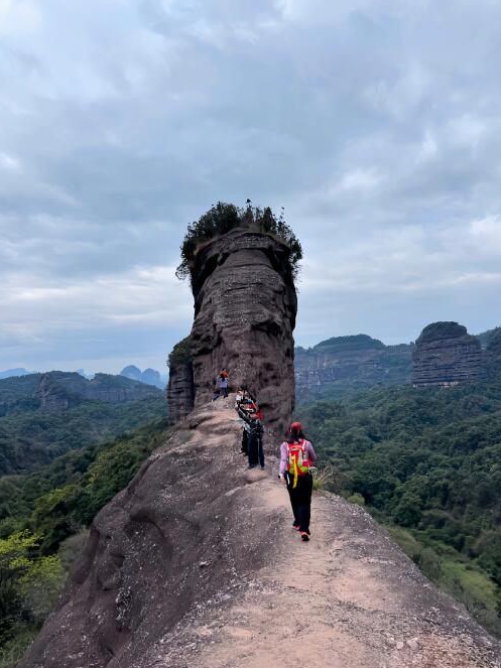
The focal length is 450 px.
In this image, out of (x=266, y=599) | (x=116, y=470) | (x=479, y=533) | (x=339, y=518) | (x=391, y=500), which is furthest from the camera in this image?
(x=391, y=500)

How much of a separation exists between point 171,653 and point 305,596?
1.51 m

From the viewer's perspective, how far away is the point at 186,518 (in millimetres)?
8363

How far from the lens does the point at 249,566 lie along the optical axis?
585cm

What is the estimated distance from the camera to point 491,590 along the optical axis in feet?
123

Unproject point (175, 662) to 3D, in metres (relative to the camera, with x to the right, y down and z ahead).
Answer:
(-0.68, 2.98, 3.99)

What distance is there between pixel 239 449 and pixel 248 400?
1.22m

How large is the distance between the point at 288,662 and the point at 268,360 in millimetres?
15145

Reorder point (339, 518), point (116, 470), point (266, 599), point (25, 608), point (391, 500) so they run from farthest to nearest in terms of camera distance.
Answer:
point (391, 500) > point (116, 470) > point (25, 608) > point (339, 518) > point (266, 599)

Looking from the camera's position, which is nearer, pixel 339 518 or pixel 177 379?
pixel 339 518

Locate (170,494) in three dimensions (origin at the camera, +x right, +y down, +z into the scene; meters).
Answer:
(-1.73, 3.48, 9.63)

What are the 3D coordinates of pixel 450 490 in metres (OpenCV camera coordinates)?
(27.21, 21.29, 59.85)

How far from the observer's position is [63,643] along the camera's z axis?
7.65 metres

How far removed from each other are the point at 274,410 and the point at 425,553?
1081 inches

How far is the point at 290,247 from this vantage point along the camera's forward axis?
80.2 ft

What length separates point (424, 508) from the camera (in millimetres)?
57914

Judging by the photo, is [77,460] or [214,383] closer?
[214,383]

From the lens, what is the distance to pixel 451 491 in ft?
196

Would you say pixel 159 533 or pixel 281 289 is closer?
pixel 159 533

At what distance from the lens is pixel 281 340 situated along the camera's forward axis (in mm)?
20180

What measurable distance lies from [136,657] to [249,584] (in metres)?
1.48

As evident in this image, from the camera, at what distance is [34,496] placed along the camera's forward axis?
55.1 meters

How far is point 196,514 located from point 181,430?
19.1ft
